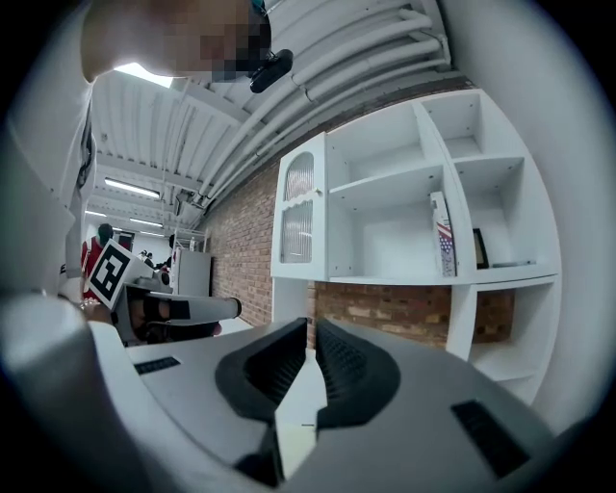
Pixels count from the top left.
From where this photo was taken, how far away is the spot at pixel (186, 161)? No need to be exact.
The depth of the spot at pixel (186, 161) is 173 centimetres.
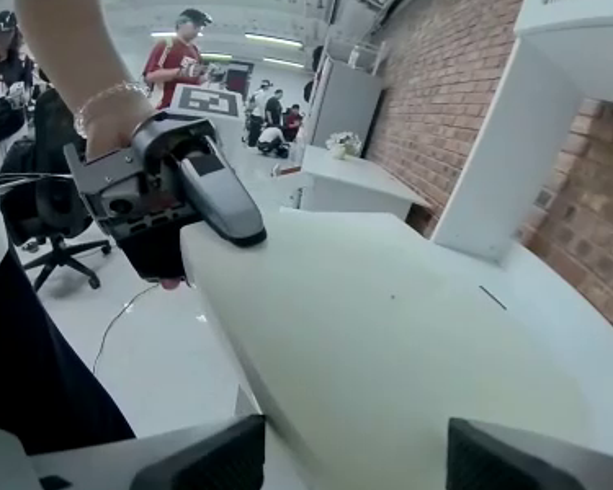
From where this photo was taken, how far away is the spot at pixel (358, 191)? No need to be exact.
The depth of the spot at pixel (358, 191) is 104 centimetres.
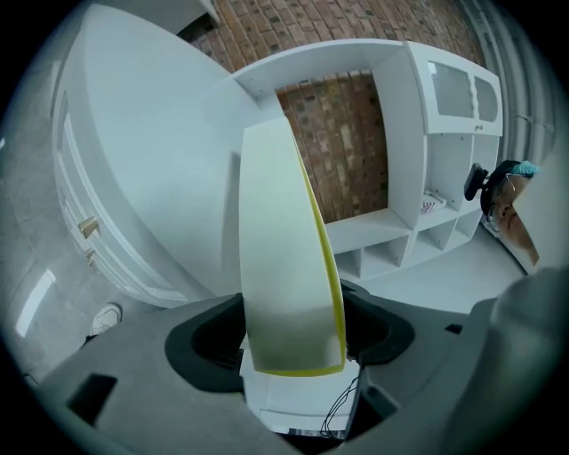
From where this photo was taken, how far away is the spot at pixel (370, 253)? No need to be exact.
The depth of the spot at pixel (370, 253) is 76 centimetres.
